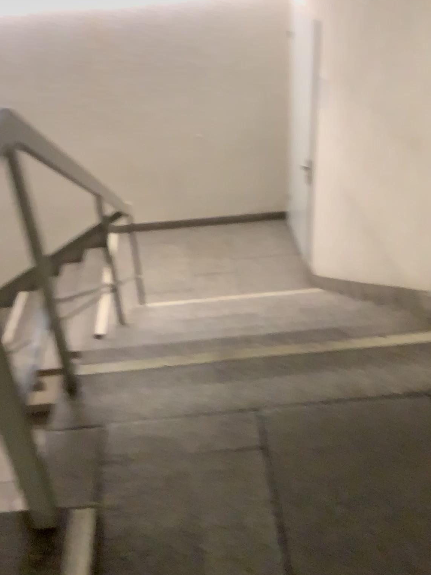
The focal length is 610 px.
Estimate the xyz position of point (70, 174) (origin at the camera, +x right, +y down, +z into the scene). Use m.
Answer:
(-0.50, -0.39, 2.08)

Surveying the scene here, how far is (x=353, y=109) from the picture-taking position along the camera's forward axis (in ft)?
13.2

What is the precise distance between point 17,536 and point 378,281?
2725 mm

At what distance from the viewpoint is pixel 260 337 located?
2492 mm

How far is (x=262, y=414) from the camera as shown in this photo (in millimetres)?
1934

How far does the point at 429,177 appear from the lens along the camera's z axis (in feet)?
9.04

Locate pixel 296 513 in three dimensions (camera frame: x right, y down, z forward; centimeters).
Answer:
(22, 60, 161)

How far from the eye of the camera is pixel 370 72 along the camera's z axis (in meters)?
3.66

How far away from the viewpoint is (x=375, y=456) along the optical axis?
1757 millimetres

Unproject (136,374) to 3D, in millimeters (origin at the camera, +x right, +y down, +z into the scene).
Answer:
(-285, 312, 2175)

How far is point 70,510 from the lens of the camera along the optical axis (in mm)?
1464

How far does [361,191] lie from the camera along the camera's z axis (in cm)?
387

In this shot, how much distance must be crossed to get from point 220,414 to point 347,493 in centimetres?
48

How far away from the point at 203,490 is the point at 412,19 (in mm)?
2463

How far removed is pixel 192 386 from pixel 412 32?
2075 millimetres

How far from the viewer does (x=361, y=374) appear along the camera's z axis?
2059 millimetres

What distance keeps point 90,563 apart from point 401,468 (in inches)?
34.5
